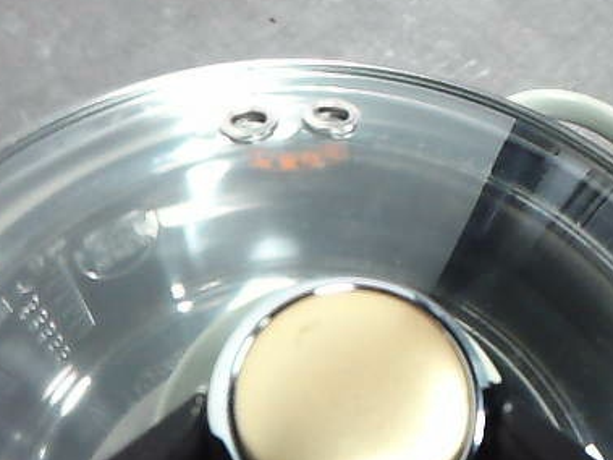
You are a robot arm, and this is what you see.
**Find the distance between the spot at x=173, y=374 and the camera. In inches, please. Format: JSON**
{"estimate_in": 5.9}

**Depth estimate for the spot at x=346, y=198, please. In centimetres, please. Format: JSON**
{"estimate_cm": 22.9}

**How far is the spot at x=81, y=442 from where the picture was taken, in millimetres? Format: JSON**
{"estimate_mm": 213}

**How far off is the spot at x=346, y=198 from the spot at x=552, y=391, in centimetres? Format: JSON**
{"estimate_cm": 9.2}

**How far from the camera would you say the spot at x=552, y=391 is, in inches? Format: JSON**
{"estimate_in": 9.2}

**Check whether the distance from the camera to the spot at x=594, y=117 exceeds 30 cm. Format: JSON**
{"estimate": false}

